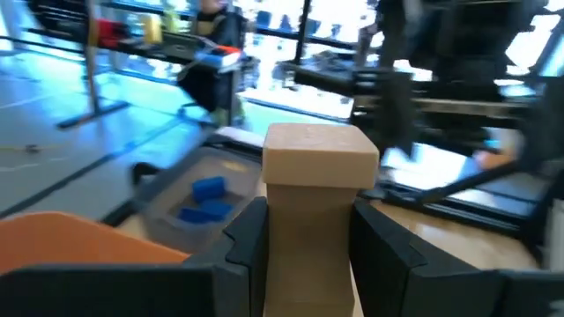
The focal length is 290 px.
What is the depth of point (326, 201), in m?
0.095
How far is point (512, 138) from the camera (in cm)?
24.8
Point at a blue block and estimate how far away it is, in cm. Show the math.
Position in the image: (208, 188)
Edges: (192, 193), (225, 185)
Apparent span = √((225 - 192)² + (193 - 185)²) = 34 px
True span ≈ 6.0 cm
Depth = focal length · true span / apparent span = 290 · 6.0 / 34 = 51.2 cm
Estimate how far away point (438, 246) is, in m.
0.520
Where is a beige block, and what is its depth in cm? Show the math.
Position in the image: (322, 155)
Edges: (264, 152), (377, 158)
Apparent span = √((377 - 264)² + (158 - 152)²) = 113 px
True span ≈ 3.5 cm
Depth = focal length · true span / apparent span = 290 · 3.5 / 113 = 9.0 cm
